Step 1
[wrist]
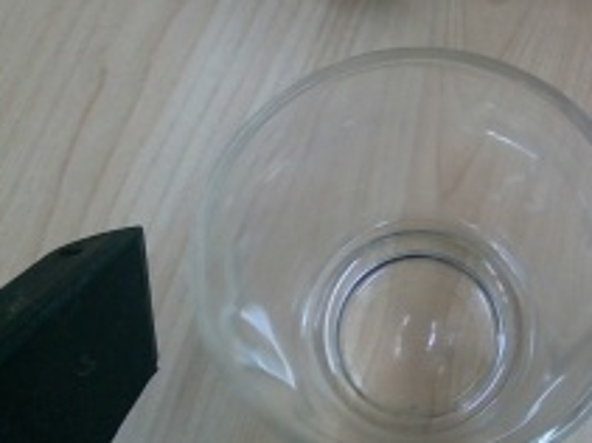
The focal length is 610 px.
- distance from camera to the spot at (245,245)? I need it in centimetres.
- 19.3 cm
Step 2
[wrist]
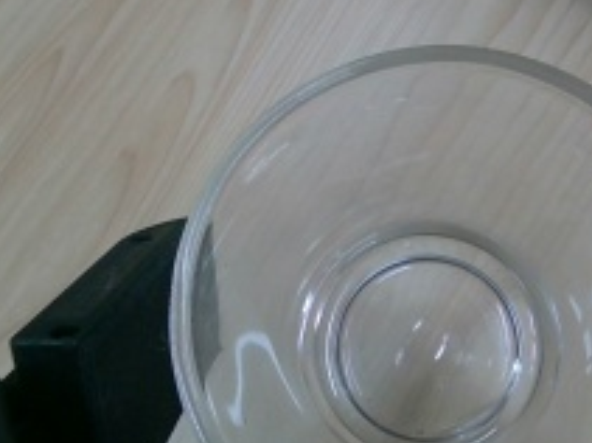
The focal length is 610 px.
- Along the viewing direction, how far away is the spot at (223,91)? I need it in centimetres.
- 27.0 cm
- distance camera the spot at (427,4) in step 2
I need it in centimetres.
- 25.8 cm
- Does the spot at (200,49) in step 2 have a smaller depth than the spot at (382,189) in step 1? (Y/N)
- N
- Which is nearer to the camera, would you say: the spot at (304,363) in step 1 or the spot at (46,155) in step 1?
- the spot at (304,363) in step 1
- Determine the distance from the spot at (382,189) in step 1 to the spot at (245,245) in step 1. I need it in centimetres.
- 4.6 cm
